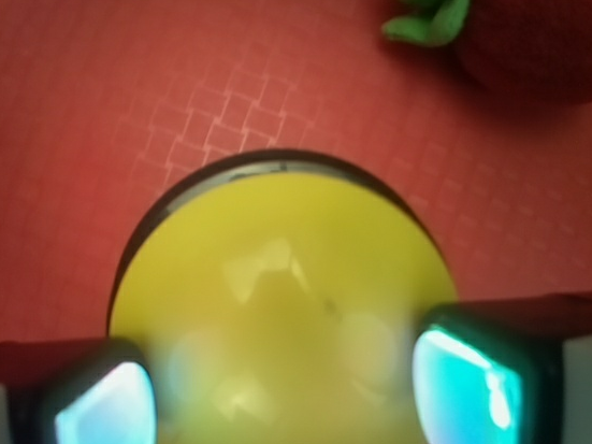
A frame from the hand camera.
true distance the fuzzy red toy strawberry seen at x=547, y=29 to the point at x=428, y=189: 2 inches
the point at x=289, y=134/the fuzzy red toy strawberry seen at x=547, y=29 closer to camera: The fuzzy red toy strawberry seen at x=547, y=29
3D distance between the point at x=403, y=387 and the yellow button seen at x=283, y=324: 1 inch
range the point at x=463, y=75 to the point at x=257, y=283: 3 inches
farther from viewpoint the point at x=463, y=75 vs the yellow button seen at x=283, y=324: The point at x=463, y=75
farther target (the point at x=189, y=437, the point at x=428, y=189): The point at x=428, y=189
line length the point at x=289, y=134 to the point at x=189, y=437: 3 inches
